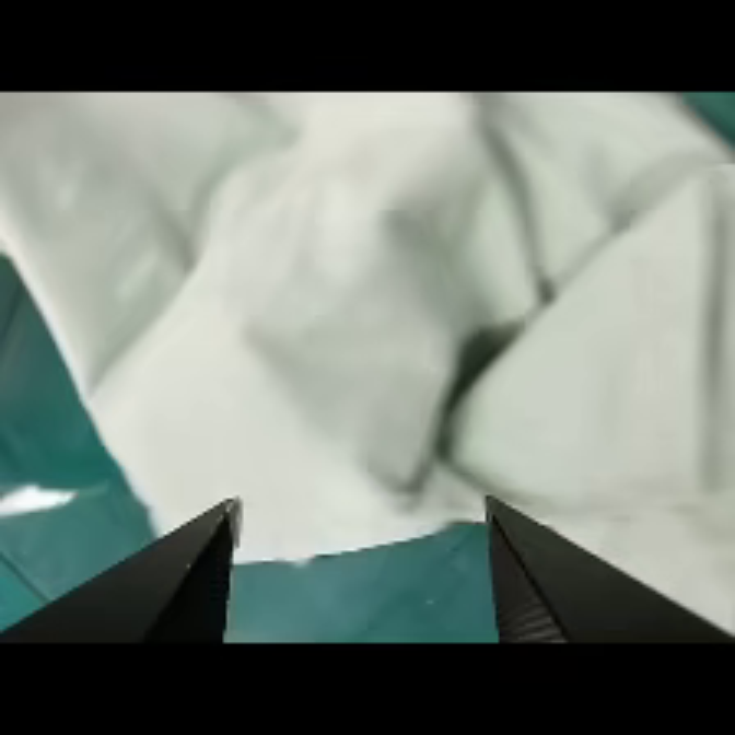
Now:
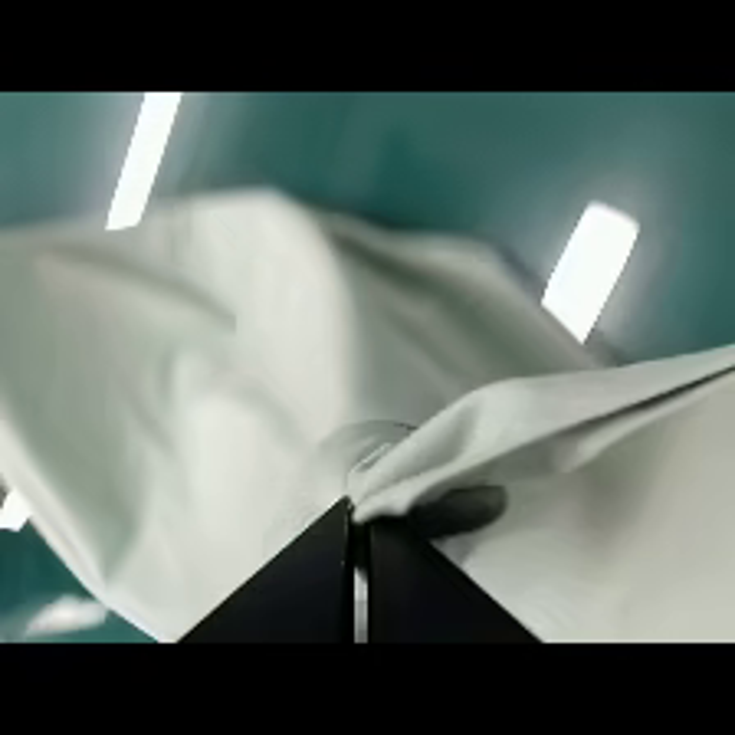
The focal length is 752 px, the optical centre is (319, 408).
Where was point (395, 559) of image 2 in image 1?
on the gripper
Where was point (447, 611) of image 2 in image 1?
on the gripper
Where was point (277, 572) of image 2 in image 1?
on the gripper
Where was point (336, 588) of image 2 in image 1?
on the gripper
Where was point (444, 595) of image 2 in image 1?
on the gripper
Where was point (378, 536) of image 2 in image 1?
on the gripper
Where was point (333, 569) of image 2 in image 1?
on the gripper
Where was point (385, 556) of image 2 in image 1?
on the gripper
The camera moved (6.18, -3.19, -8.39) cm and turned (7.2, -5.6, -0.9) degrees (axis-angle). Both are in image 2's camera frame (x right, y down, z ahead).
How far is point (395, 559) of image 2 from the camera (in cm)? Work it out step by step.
In image 1: it moves with the camera, so can't triangulate
Depth ≈ 13.4 cm
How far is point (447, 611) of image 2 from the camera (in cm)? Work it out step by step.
In image 1: it moves with the camera, so can't triangulate
Depth ≈ 11.2 cm
